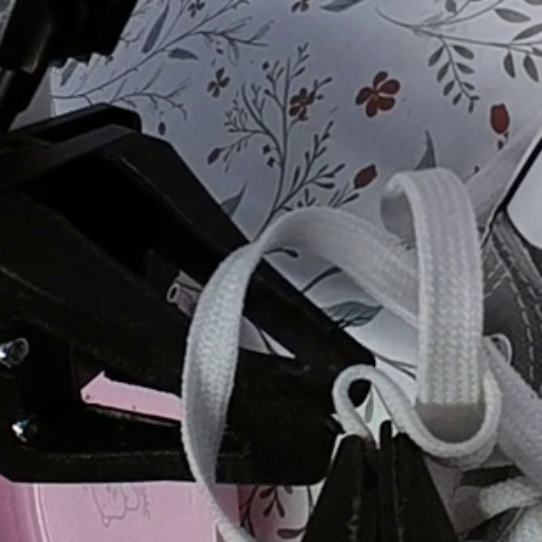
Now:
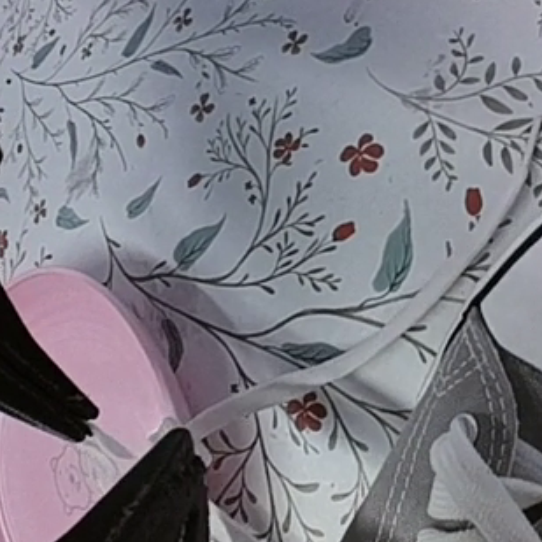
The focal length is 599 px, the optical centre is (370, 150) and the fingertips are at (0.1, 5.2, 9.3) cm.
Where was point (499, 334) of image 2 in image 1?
[528, 230]
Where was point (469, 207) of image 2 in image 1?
[496, 125]
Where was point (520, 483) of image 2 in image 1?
out of view
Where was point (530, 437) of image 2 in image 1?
out of view
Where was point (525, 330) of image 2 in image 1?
out of view
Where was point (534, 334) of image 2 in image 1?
out of view
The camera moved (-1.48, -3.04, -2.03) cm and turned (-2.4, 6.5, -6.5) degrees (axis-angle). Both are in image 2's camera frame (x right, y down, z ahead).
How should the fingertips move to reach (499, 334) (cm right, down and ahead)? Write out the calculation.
In image 1: (528, 230)
Lens distortion: large, but it mostly cancels out here
Corrected for the turn = (528, 230) rotated by (2.4, -6.5, 6.5) degrees = (448, 216)
Shift in y = 216 - 334 = -118 px
Pixels from centre = 216 - 150 = 66 px
Depth = (focal length * move down - pixels from centre * move ahead) / shift = (599 * (-3.04) - 66 * (-2.03)) / (-118) = (-1820.96 - (-133.98)) / (-118) = -1686.98 / (-118) = 14.3 cm
Right of the camera ~ 3.2 cm
Down from the camera ~ 4.6 cm
Offset = (right, down, depth) - fingertips = (3.2, 4.6, 14.3) - (0.1, 5.2, 9.3) = (3.1, -0.6, 5.0) cm
Is that point where the fingertips would close? no
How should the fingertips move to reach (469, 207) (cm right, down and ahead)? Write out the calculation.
In image 1: (496, 125)
Lens distortion: small
Corrected for the turn = (496, 125) rotated by (2.4, -6.5, 6.5) degrees = (430, 111)
Shift in y = 111 - 207 = -96 px
Pixels from centre = 111 - 150 = -39 px
Depth = (focal length * move down - pixels from centre * move ahead) / shift = (599 * (-3.04) - (-39) * (-2.03)) / (-96) = (-1820.96 - 79.17) / (-96) = -1900.13 / (-96) = 19.8 cm
Right of the camera = (x - centre x) * depth / focal length = (469 - 370) * 19.8 / 599 = 3.3 cm
Down from the camera = (y - centre y) * depth / focal length = (207 - 150) * 19.8 / 599 = 1.9 cm
Offset = (right, down, depth) - fingertips = (3.3, 1.9, 19.8) - (0.1, 5.2, 9.3) = (3.2, -3.3, 10.5) cm
Is that point where the fingertips would close? no
